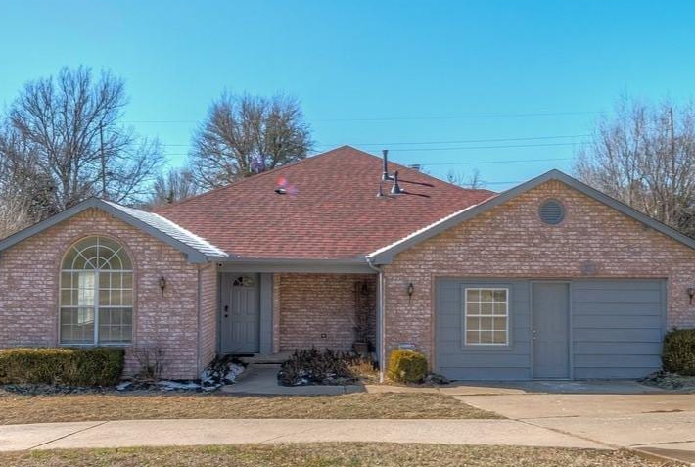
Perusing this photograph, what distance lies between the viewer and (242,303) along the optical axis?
16018 mm

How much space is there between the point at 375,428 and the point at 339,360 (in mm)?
5416

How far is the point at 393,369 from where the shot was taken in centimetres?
1211

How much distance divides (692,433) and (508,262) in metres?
5.49

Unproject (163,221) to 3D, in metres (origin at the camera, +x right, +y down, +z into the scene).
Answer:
(-4.44, -0.28, 14.99)

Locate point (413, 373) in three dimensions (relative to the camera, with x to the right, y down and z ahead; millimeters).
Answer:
(1305, 2762, 11989)

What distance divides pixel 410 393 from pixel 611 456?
4886mm

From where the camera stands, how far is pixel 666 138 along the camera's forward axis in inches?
1145

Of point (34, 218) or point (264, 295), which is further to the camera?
point (34, 218)

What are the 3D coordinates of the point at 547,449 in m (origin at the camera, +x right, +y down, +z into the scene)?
(2.28, 2.47, 6.87)

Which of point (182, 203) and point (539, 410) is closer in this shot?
point (539, 410)

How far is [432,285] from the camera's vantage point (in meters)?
12.7

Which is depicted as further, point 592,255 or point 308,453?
point 592,255

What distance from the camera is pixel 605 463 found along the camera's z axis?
6.18m

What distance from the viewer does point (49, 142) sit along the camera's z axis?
34386mm

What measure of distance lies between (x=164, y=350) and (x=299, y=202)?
6629mm

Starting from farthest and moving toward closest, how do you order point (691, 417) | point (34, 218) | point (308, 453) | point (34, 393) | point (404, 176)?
1. point (34, 218)
2. point (404, 176)
3. point (34, 393)
4. point (691, 417)
5. point (308, 453)

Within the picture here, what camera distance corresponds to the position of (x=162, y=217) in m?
16.4

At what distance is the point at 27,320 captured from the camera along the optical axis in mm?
12154

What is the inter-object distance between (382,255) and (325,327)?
14.2 feet

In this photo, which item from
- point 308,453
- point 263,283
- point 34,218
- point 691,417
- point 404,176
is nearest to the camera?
point 308,453

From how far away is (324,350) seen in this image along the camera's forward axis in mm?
15582

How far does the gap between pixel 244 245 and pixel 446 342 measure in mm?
5544
